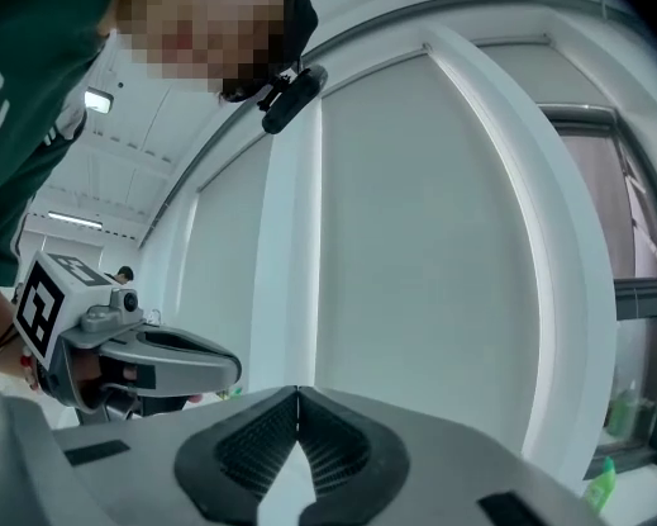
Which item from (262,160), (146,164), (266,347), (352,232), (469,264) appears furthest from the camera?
(146,164)

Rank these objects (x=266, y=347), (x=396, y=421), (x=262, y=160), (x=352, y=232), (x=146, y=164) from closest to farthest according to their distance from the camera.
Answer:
(x=396, y=421) → (x=266, y=347) → (x=352, y=232) → (x=262, y=160) → (x=146, y=164)

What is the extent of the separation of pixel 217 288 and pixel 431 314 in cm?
124.3

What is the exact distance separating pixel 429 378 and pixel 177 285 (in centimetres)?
212.0

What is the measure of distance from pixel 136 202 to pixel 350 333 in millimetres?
3873

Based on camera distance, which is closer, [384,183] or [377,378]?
[377,378]

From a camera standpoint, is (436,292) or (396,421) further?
(436,292)

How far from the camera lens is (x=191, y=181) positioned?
1.856 meters

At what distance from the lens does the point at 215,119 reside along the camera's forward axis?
1.286 metres

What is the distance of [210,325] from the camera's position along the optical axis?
3.650 feet

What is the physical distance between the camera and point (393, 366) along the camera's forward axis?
0.547m

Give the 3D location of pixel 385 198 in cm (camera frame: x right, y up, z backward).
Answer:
(21.7, 24.5, -71.7)

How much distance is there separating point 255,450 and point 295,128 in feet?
3.779

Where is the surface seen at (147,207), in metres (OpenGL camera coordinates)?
(-3.085, 1.089, -2.452)

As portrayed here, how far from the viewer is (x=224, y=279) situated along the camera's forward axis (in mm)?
1136

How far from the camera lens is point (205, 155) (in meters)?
1.656

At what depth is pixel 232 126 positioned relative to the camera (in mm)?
1408

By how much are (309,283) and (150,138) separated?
2.364 metres

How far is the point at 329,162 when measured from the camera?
35.99 inches

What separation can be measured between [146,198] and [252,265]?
295.6cm

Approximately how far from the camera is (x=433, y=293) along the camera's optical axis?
1.810 ft

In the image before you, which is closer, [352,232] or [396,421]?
[396,421]

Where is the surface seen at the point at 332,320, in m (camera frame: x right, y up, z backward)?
(0.017, -0.213, -0.699)
